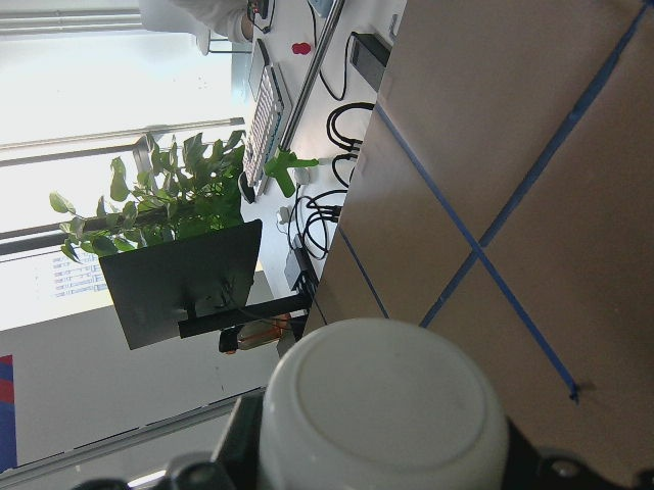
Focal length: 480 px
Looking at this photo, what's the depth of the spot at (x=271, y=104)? about 110.5 cm
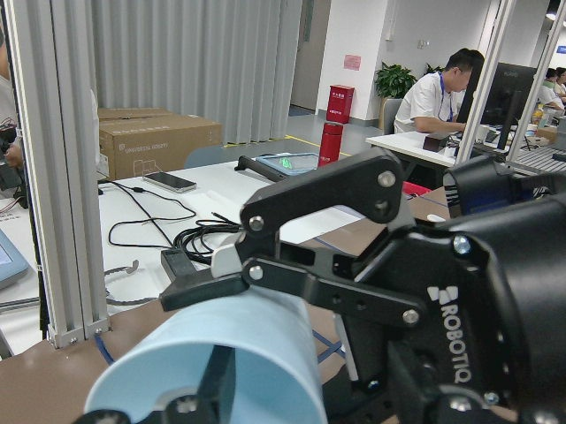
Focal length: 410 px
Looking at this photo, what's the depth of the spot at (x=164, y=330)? about 13.7 cm
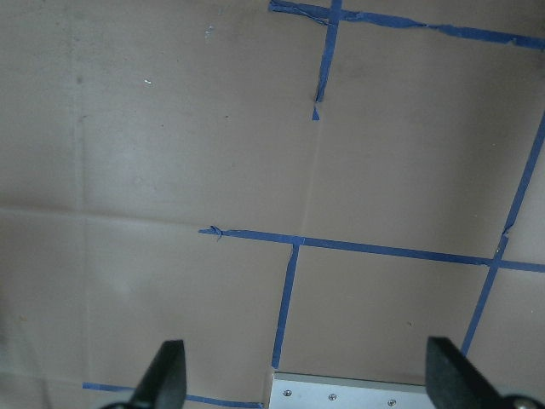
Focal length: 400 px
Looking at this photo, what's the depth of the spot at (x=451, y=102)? about 40.9 cm
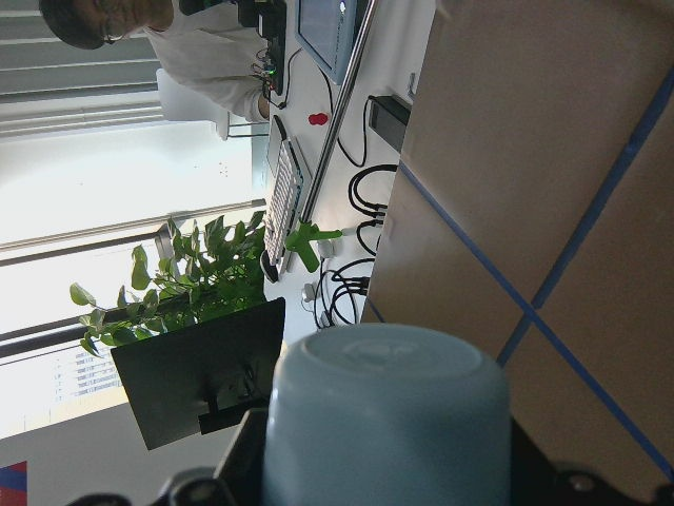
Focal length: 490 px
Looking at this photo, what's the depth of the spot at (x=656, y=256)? about 31.6 cm
